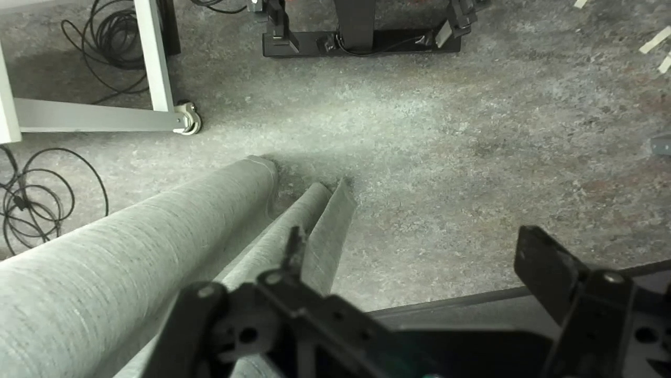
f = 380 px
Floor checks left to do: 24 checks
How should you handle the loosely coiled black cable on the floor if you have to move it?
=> Lift the coil gently and keep its loops together so it doesn't tangle or snag.
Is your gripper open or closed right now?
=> Your gripper is open, with its two fingers spread well apart.
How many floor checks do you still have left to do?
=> You have 24 checks left to do.
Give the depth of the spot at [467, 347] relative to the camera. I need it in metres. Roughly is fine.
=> 0.1 m
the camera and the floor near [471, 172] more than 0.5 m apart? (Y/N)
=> Y
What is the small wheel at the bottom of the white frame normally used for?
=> It lets the frame be rolled across the floor.
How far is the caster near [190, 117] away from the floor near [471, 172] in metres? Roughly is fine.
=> 0.9 m
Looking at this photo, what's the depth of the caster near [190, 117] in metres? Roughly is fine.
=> 1.2 m
